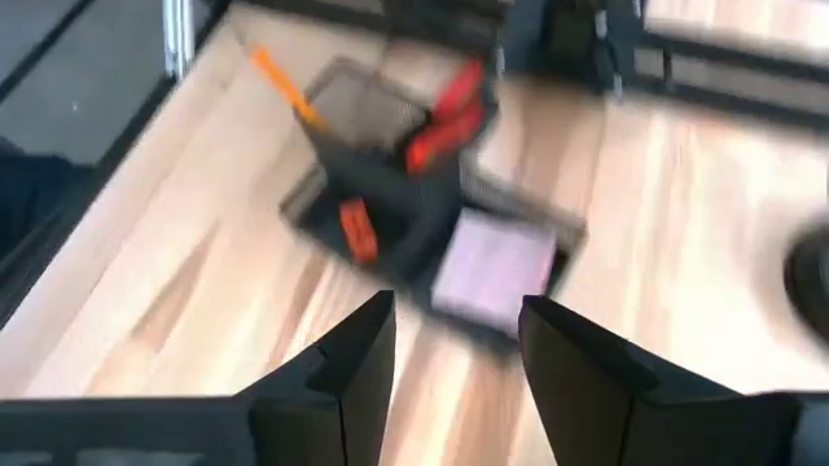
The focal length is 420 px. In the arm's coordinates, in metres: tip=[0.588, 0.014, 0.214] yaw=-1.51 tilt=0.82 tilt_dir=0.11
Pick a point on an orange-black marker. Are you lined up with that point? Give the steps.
Orange-black marker: at (356, 227)
Where the gripper would land if lowered vertically: (454, 391)
Offset right in the picture ~ -0.075 m
Offset up in the picture ~ 0.122 m
Picture right, in the arm's axes = (cos(yaw), sin(yaw)) = (cos(-1.51), sin(-1.51)) = (0.061, -0.998)
Picture up, in the arm's axes = (-sin(yaw), cos(yaw)) = (0.998, 0.061)
Move = offset right * picture right + offset up * picture up = -0.075 * (0.061, -0.998) + 0.122 * (0.998, 0.061) = (0.117, 0.082) m
Goal = tip + move = (0.588, 0.014) + (0.117, 0.082) = (0.705, 0.096) m
Distance to move = sqrt(0.117**2 + 0.082**2) = 0.143 m
Lined up (within 0.02 m)? 0.143 >= 0.02, so no
